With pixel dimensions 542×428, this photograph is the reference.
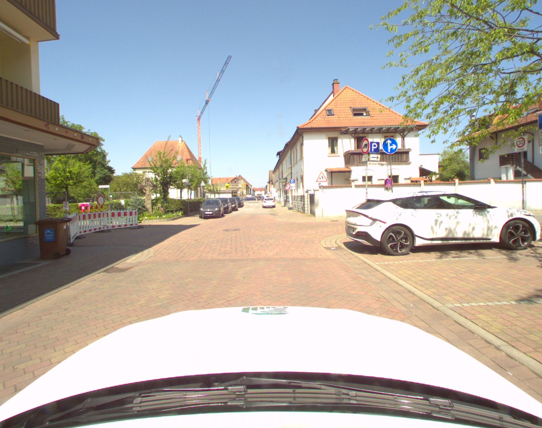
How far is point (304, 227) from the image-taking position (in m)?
13.1

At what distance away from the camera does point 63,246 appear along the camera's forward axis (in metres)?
7.60

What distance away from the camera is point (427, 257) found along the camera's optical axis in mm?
6786

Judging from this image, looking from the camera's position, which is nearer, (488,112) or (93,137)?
(93,137)

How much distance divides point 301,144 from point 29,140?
2018 centimetres

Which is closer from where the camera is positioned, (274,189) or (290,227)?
(290,227)

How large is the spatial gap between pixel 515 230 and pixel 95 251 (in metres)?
11.4

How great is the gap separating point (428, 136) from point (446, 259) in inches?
133

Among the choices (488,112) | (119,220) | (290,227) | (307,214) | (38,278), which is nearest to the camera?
(38,278)

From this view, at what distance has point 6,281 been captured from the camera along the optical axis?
5407 millimetres

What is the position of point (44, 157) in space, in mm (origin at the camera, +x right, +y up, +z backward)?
(-6556, 1601, -7912)

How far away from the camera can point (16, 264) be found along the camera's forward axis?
22.6ft

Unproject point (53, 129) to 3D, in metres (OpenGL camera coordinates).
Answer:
(-5.04, 1.95, -6.32)

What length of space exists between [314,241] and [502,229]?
4969 mm

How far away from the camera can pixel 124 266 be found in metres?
6.87

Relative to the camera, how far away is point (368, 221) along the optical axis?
733cm

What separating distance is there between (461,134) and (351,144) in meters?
14.6

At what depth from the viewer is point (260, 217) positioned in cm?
2200

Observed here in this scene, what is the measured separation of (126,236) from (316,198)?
11408 mm

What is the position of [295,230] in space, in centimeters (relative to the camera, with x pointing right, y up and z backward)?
(102, -68, -1233)

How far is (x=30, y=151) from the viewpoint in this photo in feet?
24.4

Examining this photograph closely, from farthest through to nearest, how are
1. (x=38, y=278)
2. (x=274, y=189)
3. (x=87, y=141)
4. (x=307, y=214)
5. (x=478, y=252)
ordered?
(x=274, y=189)
(x=307, y=214)
(x=87, y=141)
(x=478, y=252)
(x=38, y=278)

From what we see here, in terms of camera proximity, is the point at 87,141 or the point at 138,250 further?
the point at 138,250
